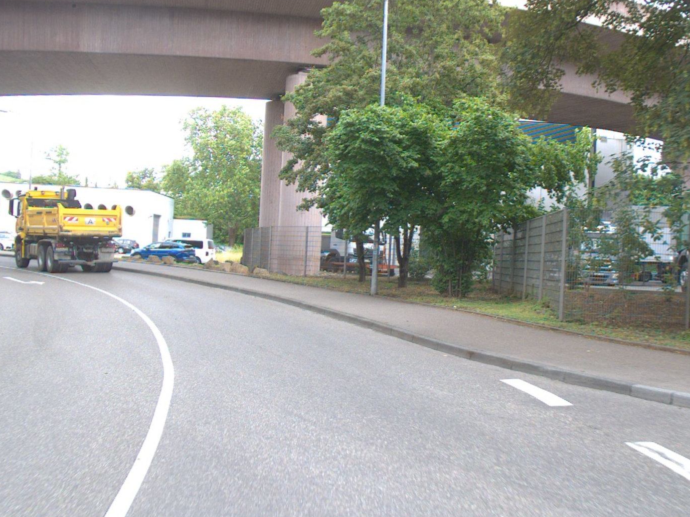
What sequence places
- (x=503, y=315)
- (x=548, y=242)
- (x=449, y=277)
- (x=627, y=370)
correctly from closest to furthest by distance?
(x=627, y=370) → (x=503, y=315) → (x=548, y=242) → (x=449, y=277)

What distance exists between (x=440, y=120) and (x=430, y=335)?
13.3m

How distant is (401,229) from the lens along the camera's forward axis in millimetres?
21886

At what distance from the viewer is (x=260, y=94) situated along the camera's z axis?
4184 centimetres

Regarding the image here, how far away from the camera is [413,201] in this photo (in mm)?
21931

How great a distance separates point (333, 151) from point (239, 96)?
809 inches

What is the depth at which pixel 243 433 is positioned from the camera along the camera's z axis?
22.4 feet

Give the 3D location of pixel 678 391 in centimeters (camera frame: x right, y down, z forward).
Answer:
(334, 127, 800)

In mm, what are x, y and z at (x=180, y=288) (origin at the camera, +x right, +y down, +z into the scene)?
(-5490, 938, 27294)

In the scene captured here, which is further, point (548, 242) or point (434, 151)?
point (434, 151)

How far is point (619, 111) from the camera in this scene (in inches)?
1896

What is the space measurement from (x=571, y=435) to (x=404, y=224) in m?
15.3

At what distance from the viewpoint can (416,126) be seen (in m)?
20.6

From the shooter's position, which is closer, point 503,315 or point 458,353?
point 458,353

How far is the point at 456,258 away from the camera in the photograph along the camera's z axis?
908 inches

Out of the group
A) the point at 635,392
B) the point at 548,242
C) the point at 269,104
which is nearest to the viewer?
the point at 635,392

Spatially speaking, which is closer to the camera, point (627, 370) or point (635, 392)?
point (635, 392)

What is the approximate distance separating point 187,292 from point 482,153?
34.0 feet

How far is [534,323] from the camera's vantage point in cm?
1524

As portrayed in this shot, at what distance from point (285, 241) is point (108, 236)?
7.87 metres

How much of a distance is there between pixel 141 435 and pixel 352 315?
9.93 meters

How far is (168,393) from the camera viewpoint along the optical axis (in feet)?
28.1

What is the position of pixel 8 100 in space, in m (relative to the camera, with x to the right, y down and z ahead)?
(-17.46, -7.85, 42.83)
